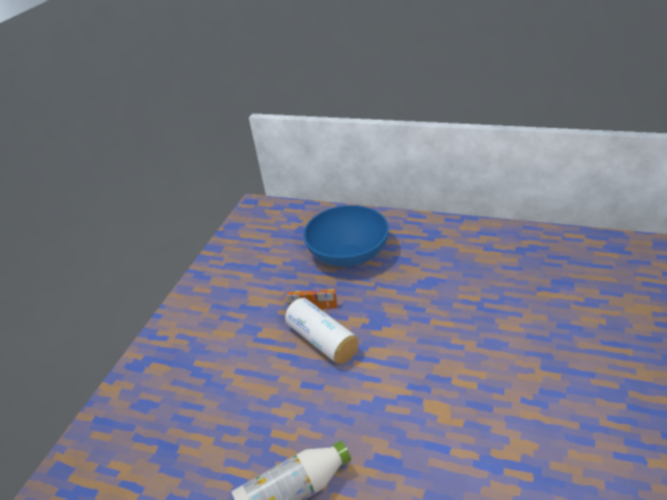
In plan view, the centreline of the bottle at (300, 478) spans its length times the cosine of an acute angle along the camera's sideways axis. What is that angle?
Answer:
~30 deg
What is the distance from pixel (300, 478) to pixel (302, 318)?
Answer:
~11.1 inches
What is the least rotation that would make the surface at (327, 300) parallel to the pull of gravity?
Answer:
~0 deg
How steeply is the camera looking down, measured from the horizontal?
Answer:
~39 deg
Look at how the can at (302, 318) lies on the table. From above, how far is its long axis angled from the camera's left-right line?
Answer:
~48 deg
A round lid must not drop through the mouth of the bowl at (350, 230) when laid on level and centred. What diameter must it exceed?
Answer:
~6.2 inches
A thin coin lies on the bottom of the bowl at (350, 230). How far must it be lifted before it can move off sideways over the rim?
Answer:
~2.3 inches
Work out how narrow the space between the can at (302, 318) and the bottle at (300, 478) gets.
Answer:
~5.7 inches
